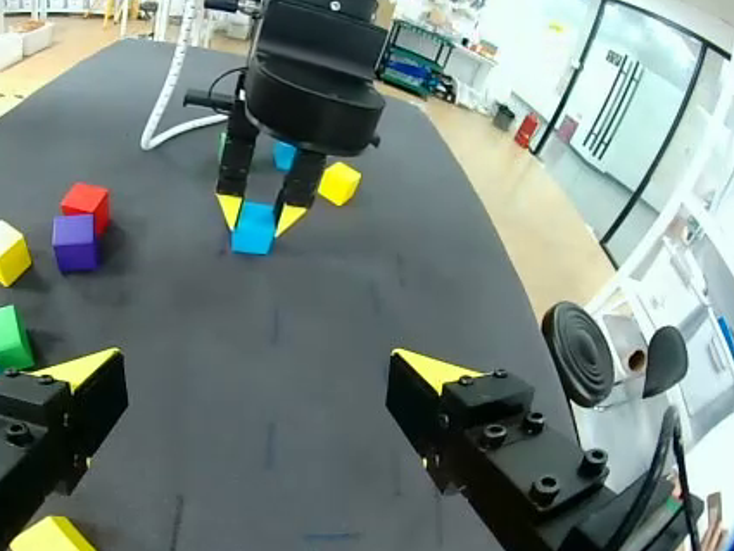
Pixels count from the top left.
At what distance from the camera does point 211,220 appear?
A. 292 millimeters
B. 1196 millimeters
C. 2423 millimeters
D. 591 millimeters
A

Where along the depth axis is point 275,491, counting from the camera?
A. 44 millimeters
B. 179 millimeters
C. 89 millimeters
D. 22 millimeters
B

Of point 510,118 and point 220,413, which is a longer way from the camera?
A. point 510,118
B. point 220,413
A

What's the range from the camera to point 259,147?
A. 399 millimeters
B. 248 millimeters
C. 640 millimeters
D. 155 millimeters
A

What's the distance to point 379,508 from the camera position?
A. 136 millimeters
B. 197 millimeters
B

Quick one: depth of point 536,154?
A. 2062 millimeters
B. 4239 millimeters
B

